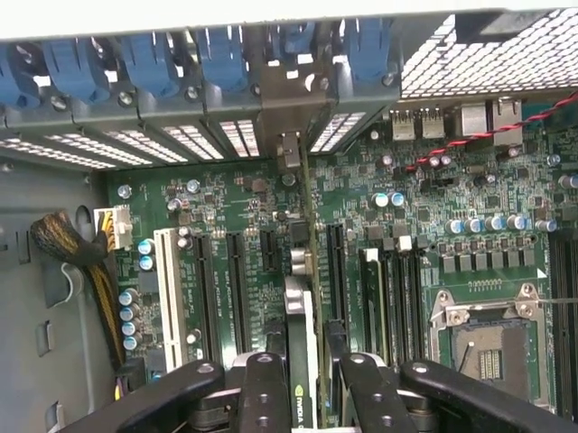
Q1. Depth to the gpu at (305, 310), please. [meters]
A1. 0.147 m

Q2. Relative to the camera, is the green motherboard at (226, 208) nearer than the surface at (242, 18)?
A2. No

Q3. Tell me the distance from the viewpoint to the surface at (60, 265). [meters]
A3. 0.172 m

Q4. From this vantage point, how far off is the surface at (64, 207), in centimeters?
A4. 18.2 cm

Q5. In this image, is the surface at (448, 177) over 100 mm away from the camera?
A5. Yes

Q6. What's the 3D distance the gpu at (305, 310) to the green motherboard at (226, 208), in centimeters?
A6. 9.7 cm

